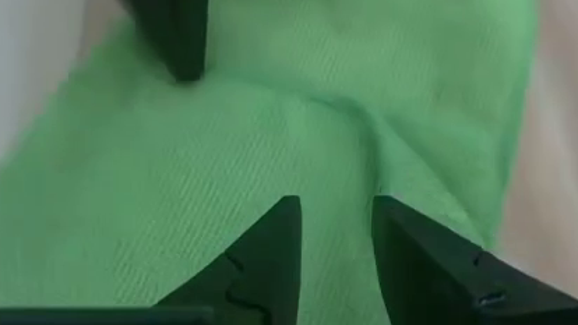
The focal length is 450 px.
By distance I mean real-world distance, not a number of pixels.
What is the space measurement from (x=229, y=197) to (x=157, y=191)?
2.2cm

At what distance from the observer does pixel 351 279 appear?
132mm

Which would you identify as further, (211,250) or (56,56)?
(56,56)

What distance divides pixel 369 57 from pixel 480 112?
0.143 feet

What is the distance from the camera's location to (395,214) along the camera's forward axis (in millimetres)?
93

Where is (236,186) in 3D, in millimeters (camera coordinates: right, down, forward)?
(-16, 7, 142)

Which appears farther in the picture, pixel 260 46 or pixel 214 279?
pixel 260 46

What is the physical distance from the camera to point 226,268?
0.227ft

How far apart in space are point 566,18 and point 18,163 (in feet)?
0.69

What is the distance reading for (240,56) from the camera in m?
0.16

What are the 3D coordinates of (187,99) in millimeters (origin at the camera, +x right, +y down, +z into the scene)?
(-35, -22, 154)

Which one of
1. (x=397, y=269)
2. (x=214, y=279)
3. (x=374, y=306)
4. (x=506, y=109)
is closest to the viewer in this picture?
(x=214, y=279)

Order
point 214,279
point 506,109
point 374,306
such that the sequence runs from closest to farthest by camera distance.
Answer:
point 214,279 → point 374,306 → point 506,109

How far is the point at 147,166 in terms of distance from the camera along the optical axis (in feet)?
0.47

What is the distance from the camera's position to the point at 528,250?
14.5 cm

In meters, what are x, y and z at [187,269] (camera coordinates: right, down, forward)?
(-0.029, 0.031, 0.133)

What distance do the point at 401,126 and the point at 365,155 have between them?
0.02 m

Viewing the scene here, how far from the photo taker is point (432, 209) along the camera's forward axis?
5.29 inches

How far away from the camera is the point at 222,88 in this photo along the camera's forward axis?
0.512 ft

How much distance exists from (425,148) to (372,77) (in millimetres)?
33

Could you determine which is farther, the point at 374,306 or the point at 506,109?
the point at 506,109

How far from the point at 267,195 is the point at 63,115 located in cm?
7.3

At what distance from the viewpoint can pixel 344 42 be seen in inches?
6.59
